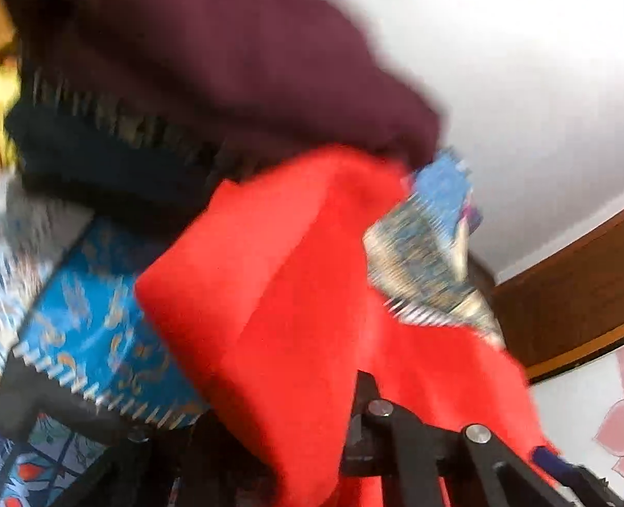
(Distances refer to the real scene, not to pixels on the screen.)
Q1. Find the distance between the spot at pixel (340,137) and the spot at pixel (499,321).
A1. 223.2 centimeters

Q2. Estimate the distance from the camera to the spot at pixel (76,409).
A2. 15.2 centimeters

Q3. Depth order question: does the spot at pixel (499,321) come after the spot at pixel (560,285) going away from the camera? Yes or no?
A3. yes

Q4. How far does the spot at pixel (202,163) lie from the point of view of this shot?
A4. 16.8 centimeters

Q5. Compute the depth of the spot at pixel (517,113) in camera coordinates.
A5. 118.1 centimeters

Q6. For the spot at pixel (340,137) and the spot at pixel (514,277), which is farther from the camera?
A6. the spot at pixel (514,277)

